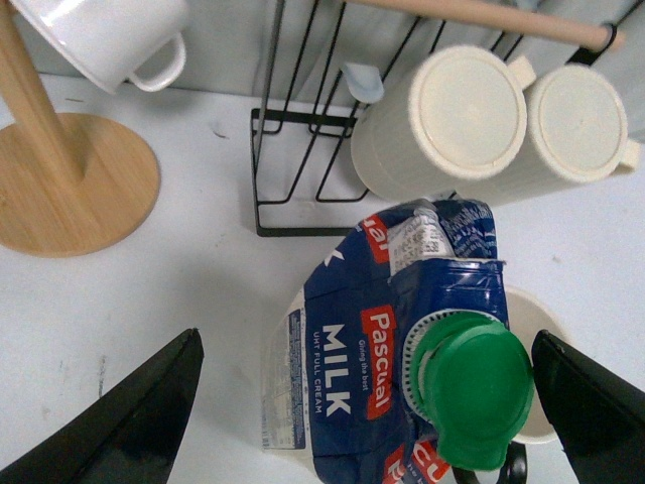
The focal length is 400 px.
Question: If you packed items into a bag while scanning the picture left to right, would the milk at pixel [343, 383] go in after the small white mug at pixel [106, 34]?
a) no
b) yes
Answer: b)

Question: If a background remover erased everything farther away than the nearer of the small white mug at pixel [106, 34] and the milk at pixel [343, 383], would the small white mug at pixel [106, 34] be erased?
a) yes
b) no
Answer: a)

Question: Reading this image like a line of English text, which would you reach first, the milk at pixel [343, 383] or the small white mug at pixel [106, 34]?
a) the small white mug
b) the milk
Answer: a)

